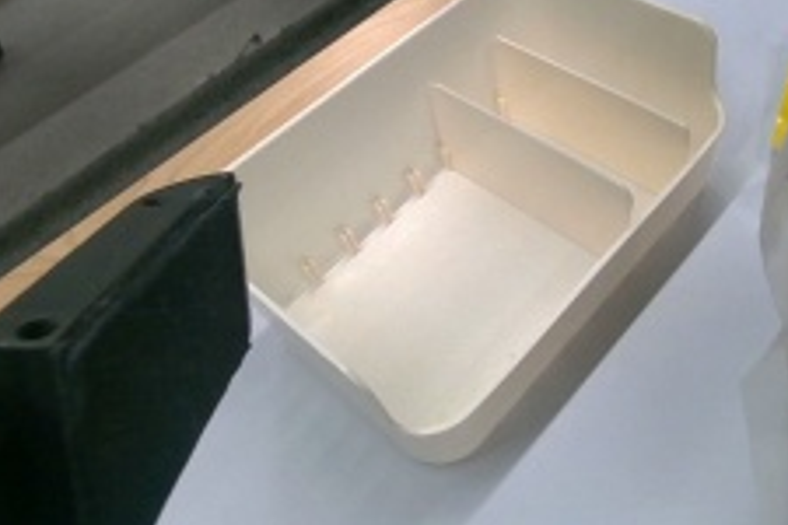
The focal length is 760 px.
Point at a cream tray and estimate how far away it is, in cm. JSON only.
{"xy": [464, 194], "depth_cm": 41.8}
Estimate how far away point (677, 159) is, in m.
0.38
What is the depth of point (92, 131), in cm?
146.5
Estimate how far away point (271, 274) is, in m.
0.37
